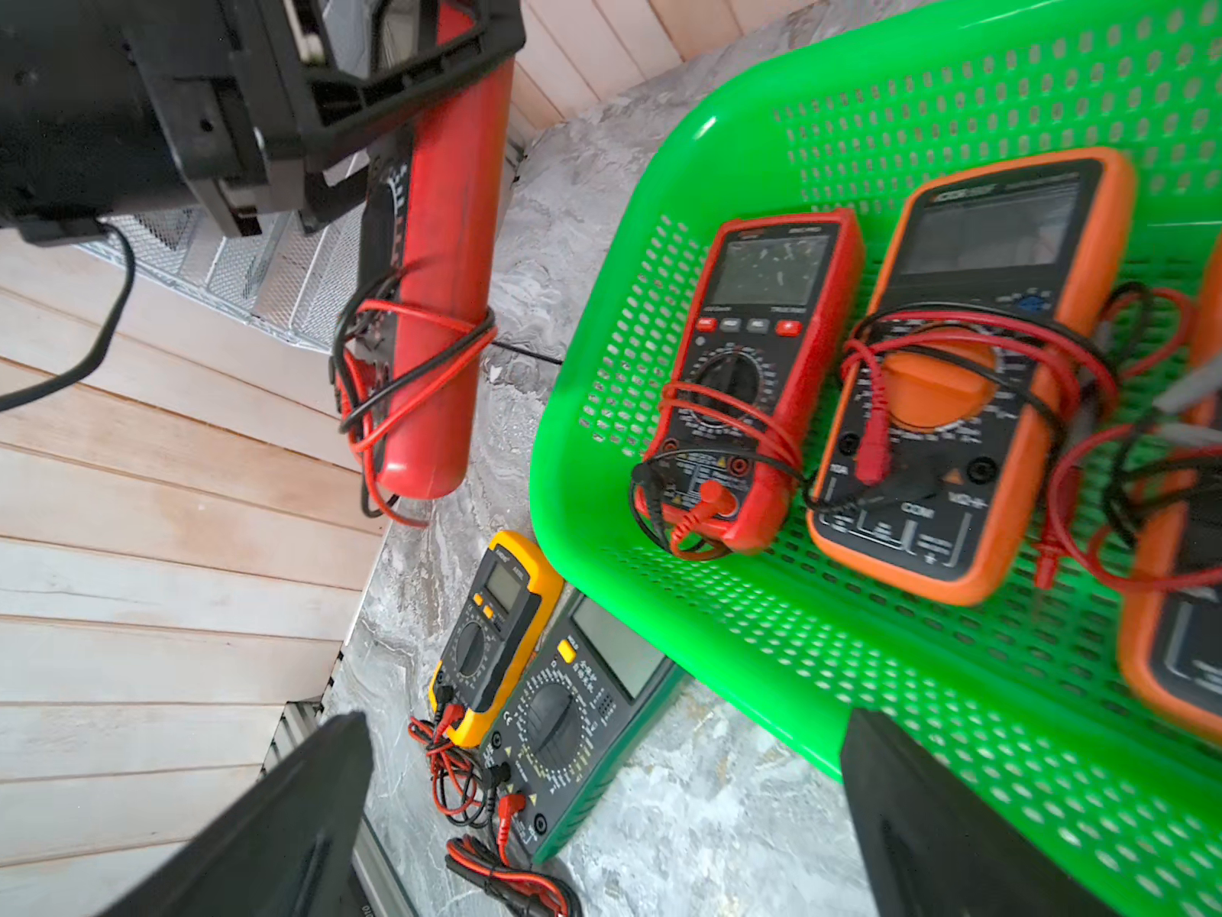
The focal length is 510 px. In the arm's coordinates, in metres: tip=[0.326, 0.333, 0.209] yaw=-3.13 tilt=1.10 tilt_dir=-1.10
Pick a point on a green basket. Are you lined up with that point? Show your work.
Green basket: at (1217, 87)
Spot straight below the gripper: (812, 737)
Offset right in the picture ≈ 0.155 m
Offset up in the picture ≈ 0.185 m
Picture right, in the arm's axes = (cos(yaw), sin(yaw)) = (cos(-3.13), sin(-3.13)) = (-1.000, -0.012)
Picture up, in the arm's axes = (-sin(yaw), cos(yaw)) = (0.012, -1.000)
Move = offset right * picture right + offset up * picture up = 0.155 * (-1.000, -0.012) + 0.185 * (0.012, -1.000) = (-0.153, -0.187) m
Target = tip + move = (0.326, 0.333) + (-0.153, -0.187) = (0.173, 0.146) m
Length of the move = sqrt((-0.153)^2 + (-0.187)^2) = 0.242 m
Lined up (within 0.02 m)? 0.242 >= 0.02, so no
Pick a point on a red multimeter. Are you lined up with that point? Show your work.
Red multimeter: at (785, 265)
Spot straight below the gripper: (812, 737)
Offset right in the picture ≈ 0.005 m (measured in the arm's xy plane; from this camera angle, the point appears left of the landing spot)
Offset up in the picture ≈ 0.206 m
Picture right, in the arm's axes = (cos(yaw), sin(yaw)) = (cos(-3.13), sin(-3.13)) = (-1.000, -0.012)
Picture up, in the arm's axes = (-sin(yaw), cos(yaw)) = (0.012, -1.000)
Move = offset right * picture right + offset up * picture up = 0.005 * (-1.000, -0.012) + 0.206 * (0.012, -1.000) = (-0.003, -0.206) m
Target = tip + move = (0.326, 0.333) + (-0.003, -0.206) = (0.323, 0.127) m
Length of the move = sqrt((-0.003)^2 + (-0.206)^2) = 0.206 m
Lined up (within 0.02 m)? 0.206 >= 0.02, so no
